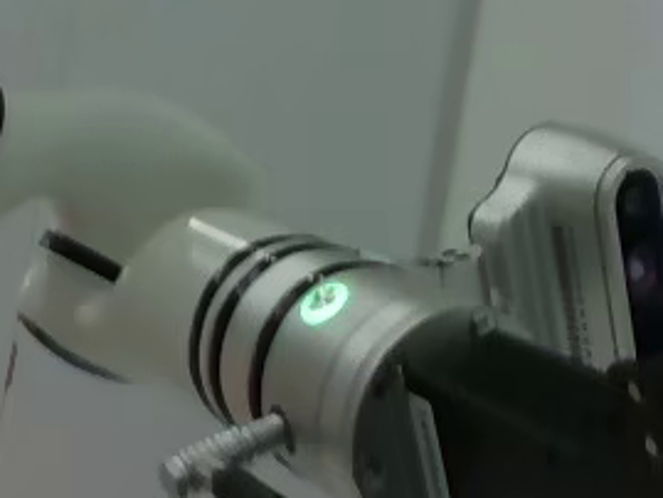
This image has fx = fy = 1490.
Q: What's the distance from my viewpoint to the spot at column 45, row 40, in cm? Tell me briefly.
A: The depth is 107.1cm.
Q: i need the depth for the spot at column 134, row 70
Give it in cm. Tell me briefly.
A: I'd estimate 108.2cm.
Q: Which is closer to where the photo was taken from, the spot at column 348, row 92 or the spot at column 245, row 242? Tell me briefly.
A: The spot at column 245, row 242, I think.
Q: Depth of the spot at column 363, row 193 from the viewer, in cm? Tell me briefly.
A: About 112.1cm from the camera.
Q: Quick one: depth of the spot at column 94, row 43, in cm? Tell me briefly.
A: I'd estimate 107.6cm.
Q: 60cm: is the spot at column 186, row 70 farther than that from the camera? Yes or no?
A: Yes
